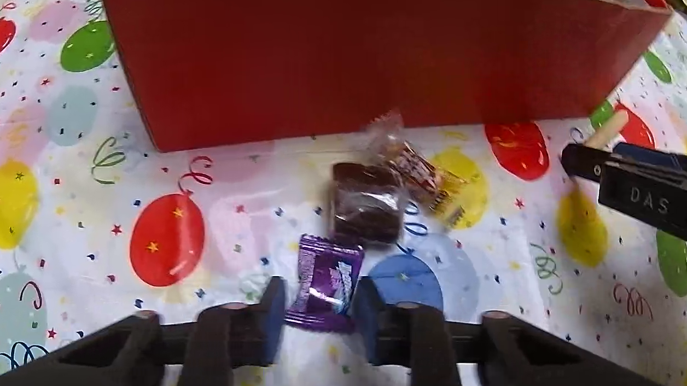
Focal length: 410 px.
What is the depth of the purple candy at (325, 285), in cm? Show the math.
Physical span ≈ 3.7 cm
Edge pixels: (317, 330), (334, 242)
Span in the image = √((334 - 317)² + (330 - 242)²) = 90 px
Depth = focal length · physical span / span in the image = 410 · 3.7 / 90 = 16.9 cm
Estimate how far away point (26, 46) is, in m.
0.23
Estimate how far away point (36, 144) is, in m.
0.19
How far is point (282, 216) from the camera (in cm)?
18.8
